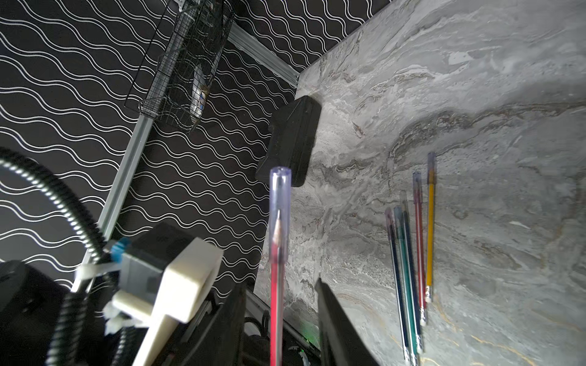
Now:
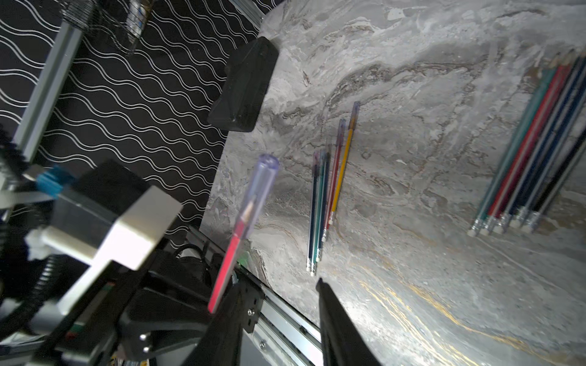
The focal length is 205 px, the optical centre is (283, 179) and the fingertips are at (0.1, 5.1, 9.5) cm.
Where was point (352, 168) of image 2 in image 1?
[444, 230]
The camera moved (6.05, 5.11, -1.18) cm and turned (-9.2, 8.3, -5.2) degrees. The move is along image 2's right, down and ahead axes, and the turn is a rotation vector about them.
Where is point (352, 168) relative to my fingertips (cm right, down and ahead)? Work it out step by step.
Match in image 1: (444, 230)
Lens distortion: small
Corrected for the turn = (444, 230) rotated by (9.2, -8.3, 5.2) degrees = (394, 204)
Shift in x = 394 - 352 = 42 px
Pixels from centre = 394 - 283 = 111 px
Depth = (focal length * move right - pixels from centre * move ahead) / shift = (205 * 6.05 - 111 * (-1.18)) / 42 = (1240.25 - (-130.98)) / 42 = 1371.23 / 42 = 32.6 cm
Right of the camera ≈ 11.0 cm
Down from the camera ≈ -1.6 cm
Offset = (right, down, depth) - fingertips = (11.0, -1.6, 32.6) - (0.1, 5.1, 9.5) = (10.9, -6.7, 23.1) cm
Between the fingers? no
